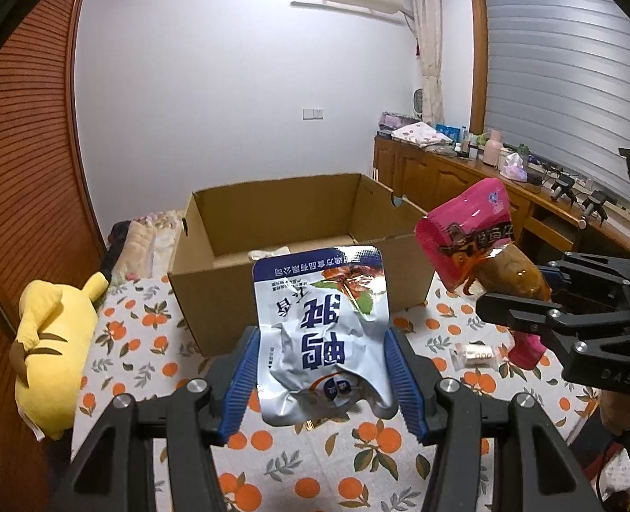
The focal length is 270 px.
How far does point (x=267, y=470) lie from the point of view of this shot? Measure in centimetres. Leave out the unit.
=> 17.6
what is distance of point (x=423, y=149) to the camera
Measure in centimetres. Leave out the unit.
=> 167.4
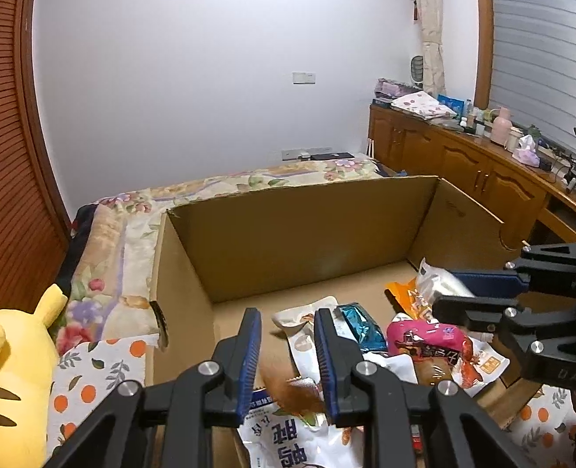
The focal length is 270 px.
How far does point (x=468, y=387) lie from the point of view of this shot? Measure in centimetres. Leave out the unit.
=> 17.3
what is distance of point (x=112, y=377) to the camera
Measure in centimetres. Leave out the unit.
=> 19.8
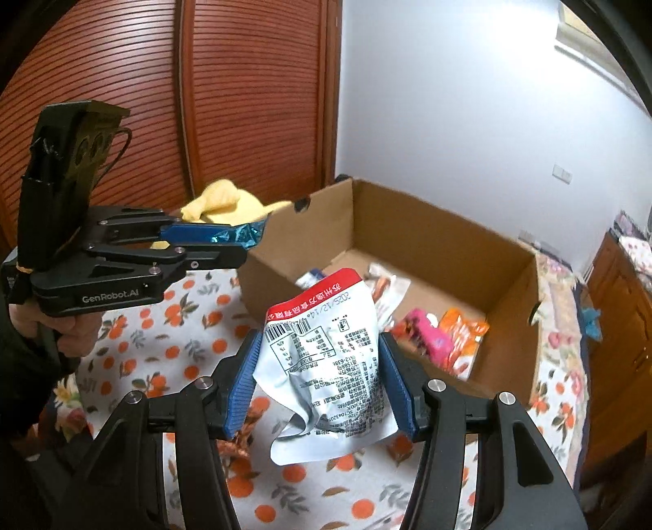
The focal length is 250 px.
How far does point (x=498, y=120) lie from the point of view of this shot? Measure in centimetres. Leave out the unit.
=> 119.9
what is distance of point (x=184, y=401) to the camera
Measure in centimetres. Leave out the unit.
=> 6.1
